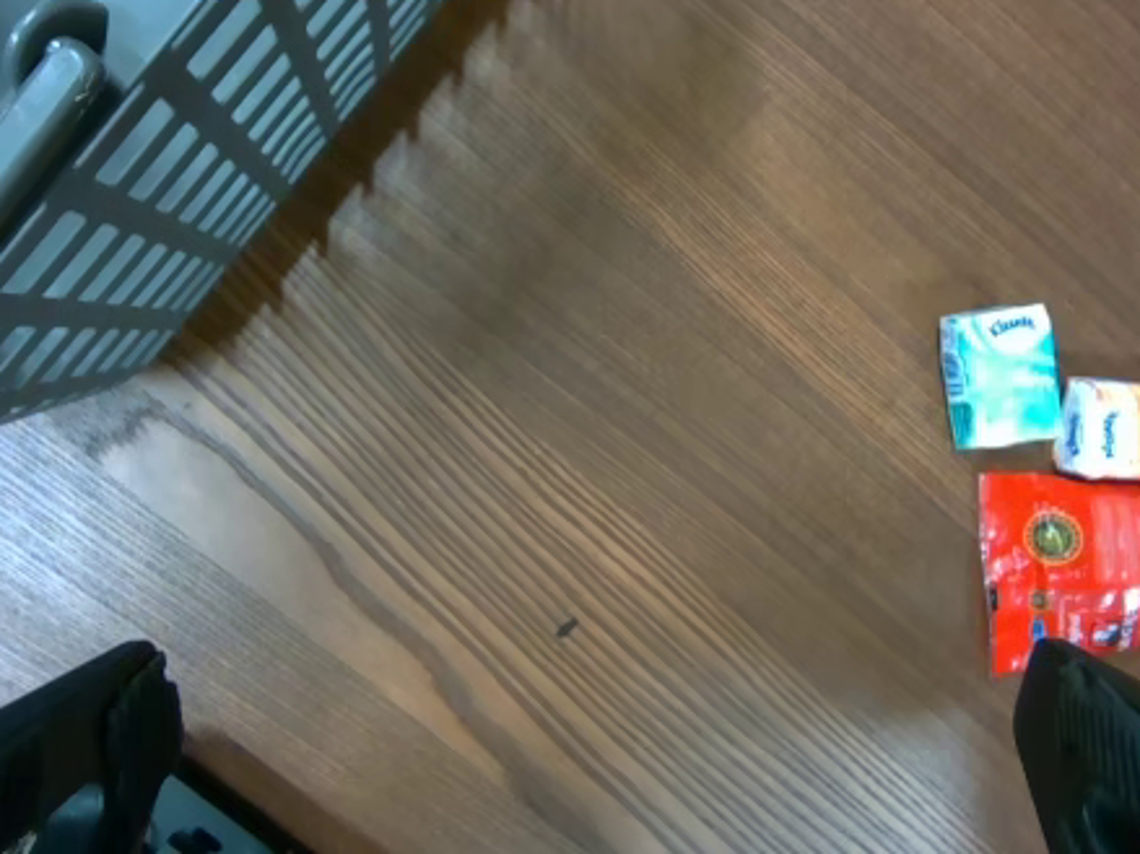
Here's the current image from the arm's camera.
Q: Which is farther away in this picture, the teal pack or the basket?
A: the teal pack
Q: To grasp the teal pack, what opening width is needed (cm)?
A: 5.5 centimeters
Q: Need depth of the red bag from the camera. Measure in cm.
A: 44.6 centimeters
